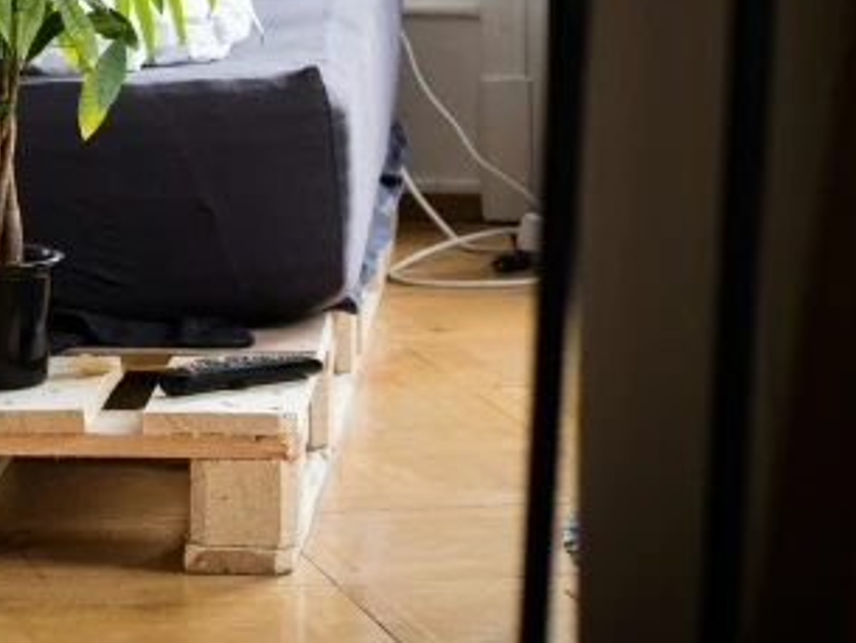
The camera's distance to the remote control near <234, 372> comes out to 3.3m.
